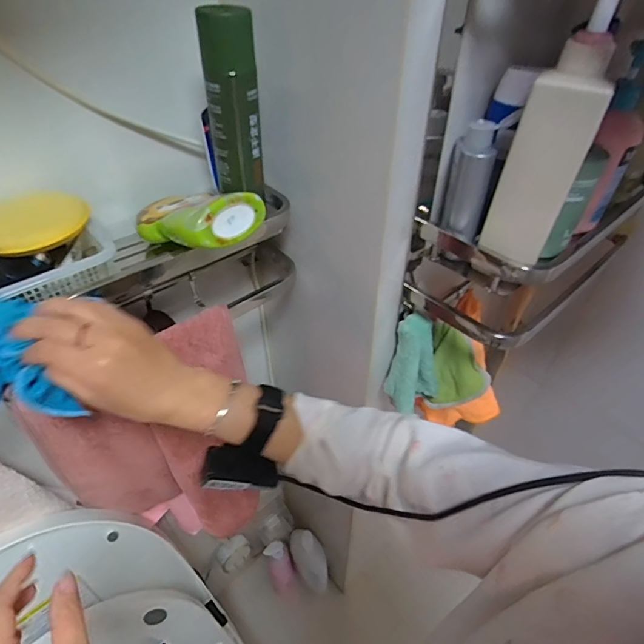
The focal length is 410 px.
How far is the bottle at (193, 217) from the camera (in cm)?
43.4
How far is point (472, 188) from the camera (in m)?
0.412
